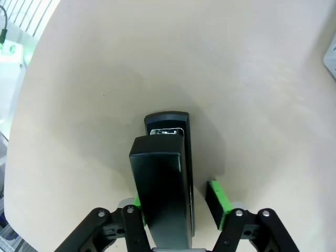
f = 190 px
From the camera, how far is the spot at pixel 115,160?
A: 16cm
B: 44cm
C: 74cm
D: 26cm
A
What's the distance to the spot at pixel 58,215 from the camera position?
A: 19cm
B: 63cm
C: 35cm
D: 115cm
A
depth from camera for the spot at pixel 122,220
A: 3cm
B: 10cm
C: 7cm
D: 5cm
B
Relative to the camera, is the black stapler at 162,173 farther off than the spot at pixel 211,24?
A: Yes
B: No
B
